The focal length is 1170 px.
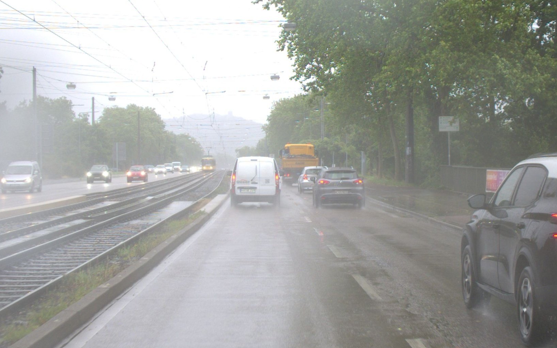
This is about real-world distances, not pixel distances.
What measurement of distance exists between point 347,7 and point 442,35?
210 inches

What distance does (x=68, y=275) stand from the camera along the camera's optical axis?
706 inches

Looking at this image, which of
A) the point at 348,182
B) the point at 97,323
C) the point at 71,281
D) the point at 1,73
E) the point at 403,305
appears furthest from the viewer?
the point at 1,73

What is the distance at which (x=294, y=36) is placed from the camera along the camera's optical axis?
2355 inches

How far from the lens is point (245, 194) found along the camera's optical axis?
39.7 meters

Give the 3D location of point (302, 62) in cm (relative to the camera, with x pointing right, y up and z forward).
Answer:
(131, 607, 6398)

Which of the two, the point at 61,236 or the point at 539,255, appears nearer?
the point at 539,255

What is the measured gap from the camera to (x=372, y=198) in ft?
129

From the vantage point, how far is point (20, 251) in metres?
22.0

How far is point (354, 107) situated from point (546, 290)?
6601 centimetres

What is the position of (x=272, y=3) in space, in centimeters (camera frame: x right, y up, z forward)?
(-27, 791, 5437)

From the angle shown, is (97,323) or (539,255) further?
(97,323)

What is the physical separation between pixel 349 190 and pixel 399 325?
93.4ft

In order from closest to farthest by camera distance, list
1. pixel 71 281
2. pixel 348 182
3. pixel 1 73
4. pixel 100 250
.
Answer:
pixel 71 281
pixel 100 250
pixel 348 182
pixel 1 73

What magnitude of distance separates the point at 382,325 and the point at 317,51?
2036 inches

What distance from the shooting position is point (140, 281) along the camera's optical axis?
47.7 ft

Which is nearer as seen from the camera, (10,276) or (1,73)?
(10,276)

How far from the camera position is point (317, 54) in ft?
203

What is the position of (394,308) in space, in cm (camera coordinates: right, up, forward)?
(121, -140, 1214)

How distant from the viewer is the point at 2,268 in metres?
18.3

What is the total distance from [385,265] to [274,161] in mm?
22357

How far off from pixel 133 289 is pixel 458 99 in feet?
156

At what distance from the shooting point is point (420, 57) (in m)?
52.5
